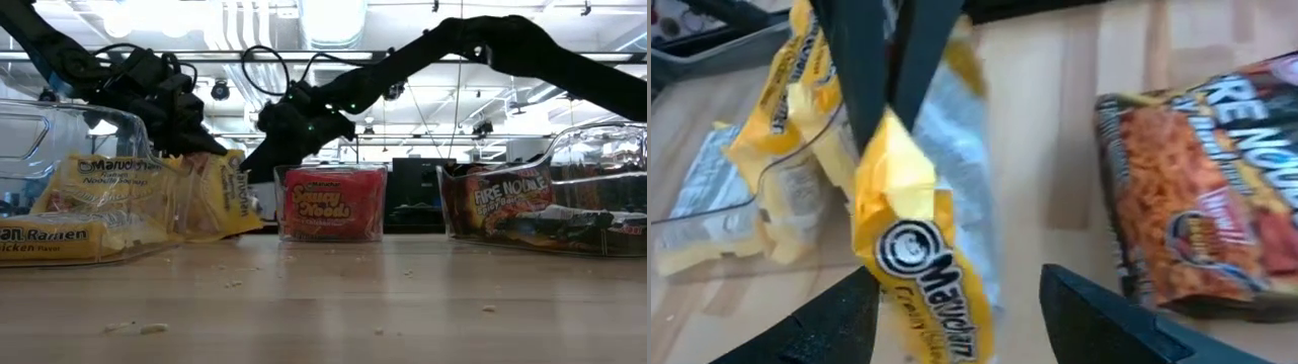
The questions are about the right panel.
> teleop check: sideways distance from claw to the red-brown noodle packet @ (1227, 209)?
Right 0.108 m
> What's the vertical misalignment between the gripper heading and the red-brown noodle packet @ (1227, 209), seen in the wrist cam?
Up 0.003 m
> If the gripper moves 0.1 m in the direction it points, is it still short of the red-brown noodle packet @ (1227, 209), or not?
No
